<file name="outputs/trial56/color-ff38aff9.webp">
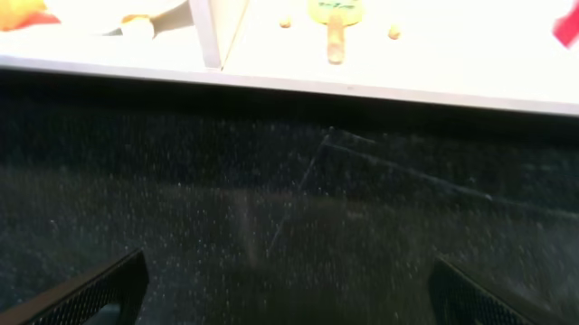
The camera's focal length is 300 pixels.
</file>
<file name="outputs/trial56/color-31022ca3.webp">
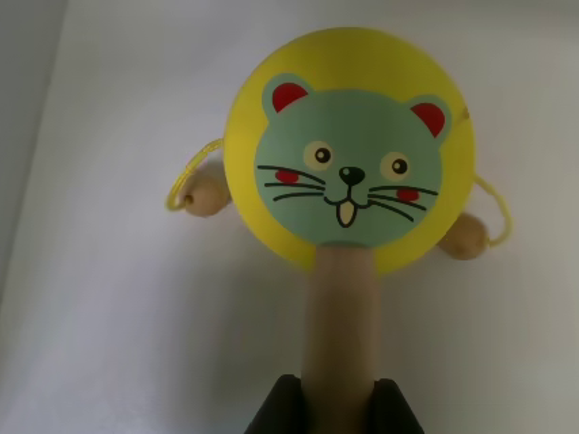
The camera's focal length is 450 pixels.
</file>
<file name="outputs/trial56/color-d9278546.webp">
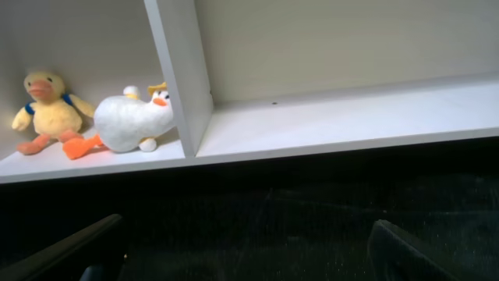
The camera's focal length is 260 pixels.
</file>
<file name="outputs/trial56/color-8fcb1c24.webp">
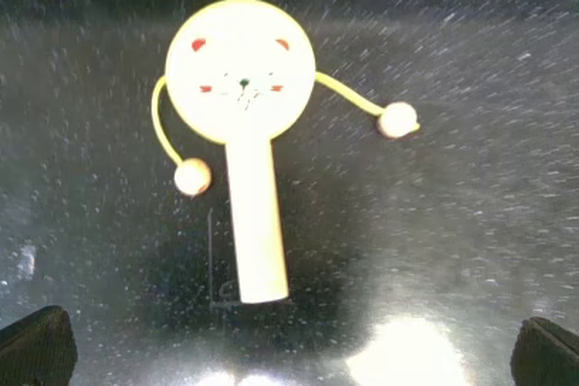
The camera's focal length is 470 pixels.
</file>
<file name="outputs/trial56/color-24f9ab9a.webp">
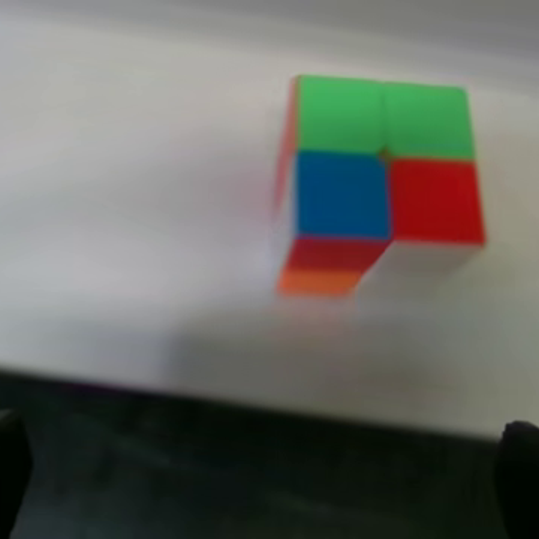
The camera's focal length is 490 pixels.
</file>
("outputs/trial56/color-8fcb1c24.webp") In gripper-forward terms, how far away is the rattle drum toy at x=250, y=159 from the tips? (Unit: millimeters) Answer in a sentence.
The forward offset of the rattle drum toy at x=250, y=159 from the gripper's fingertips along the gripper's axis is 58 mm.
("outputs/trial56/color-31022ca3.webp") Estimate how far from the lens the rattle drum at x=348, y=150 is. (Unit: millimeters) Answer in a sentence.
The camera is separated from the rattle drum at x=348, y=150 by 84 mm.
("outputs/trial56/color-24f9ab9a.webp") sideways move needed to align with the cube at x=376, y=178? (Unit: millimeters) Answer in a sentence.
The lateral shift required before the jaws line up with the cube at x=376, y=178 is 29 mm right.
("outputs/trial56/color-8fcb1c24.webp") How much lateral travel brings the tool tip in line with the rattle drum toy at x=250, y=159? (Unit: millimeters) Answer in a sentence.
To be in line with the rattle drum toy at x=250, y=159, the fingertips should slide 15 mm left.
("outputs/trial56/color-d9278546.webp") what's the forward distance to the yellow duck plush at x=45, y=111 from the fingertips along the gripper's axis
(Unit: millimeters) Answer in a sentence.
Moving straight along its axis, the tool tip reaches the level of the yellow duck plush at x=45, y=111 after 292 mm.
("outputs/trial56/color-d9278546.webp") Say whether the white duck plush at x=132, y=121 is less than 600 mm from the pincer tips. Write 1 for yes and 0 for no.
1
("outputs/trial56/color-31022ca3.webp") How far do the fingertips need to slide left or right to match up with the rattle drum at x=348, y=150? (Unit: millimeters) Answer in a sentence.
The TCP must translate sideways to align with the rattle drum at x=348, y=150, by 2 mm right.
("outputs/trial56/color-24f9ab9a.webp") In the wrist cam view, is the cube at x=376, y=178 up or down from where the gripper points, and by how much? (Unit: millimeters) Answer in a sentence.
Relative to where the jaws point in the wrist view, the cube at x=376, y=178 is 35 mm up.
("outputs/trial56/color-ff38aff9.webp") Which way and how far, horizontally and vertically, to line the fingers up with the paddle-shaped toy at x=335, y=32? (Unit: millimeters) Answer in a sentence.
The alignment correction needed for the paddle-shaped toy at x=335, y=32 in the tool frame is 32 mm right and 57 mm up.
